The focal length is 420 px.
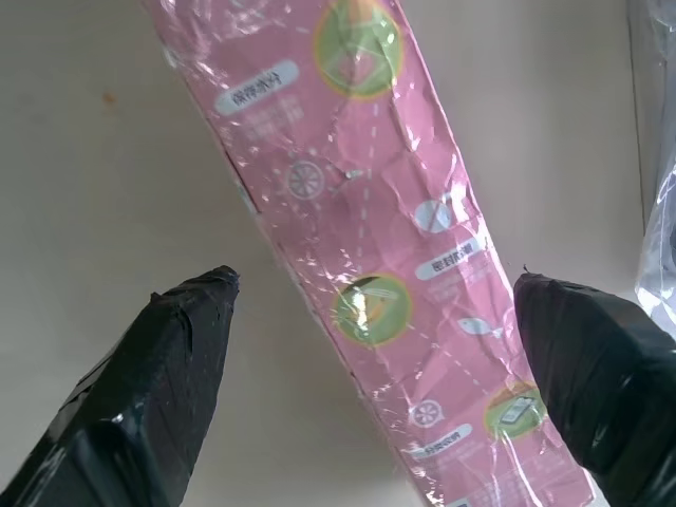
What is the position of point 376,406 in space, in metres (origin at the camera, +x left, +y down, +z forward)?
(-0.014, 0.049, 0.133)

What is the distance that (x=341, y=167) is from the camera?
0.350ft

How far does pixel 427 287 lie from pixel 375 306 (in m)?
0.016

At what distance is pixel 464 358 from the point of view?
13.0 centimetres

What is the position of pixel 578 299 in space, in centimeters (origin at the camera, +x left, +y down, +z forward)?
(-4.7, 0.9, 7.9)

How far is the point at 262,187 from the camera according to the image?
4.26 inches

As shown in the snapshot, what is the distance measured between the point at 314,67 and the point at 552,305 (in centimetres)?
7.6

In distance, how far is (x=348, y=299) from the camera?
12.0cm

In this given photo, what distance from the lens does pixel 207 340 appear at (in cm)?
8.1

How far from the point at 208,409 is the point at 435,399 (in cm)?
7.9

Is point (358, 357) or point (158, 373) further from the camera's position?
point (358, 357)

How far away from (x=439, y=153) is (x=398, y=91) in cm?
2.1

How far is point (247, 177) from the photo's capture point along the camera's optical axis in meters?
0.107

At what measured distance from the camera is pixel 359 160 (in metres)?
0.107

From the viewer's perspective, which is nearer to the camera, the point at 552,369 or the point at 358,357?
the point at 552,369

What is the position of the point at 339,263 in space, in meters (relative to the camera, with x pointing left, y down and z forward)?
(-0.002, 0.003, 0.116)

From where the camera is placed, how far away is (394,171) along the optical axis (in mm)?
110

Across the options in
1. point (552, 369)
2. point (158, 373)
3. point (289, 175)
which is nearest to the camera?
point (158, 373)

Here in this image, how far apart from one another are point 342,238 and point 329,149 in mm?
24

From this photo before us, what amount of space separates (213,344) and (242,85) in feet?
0.196

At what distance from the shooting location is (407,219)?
114 millimetres

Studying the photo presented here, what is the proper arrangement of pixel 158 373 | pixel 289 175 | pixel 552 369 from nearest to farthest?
pixel 158 373
pixel 552 369
pixel 289 175

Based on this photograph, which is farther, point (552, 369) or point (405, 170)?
point (405, 170)
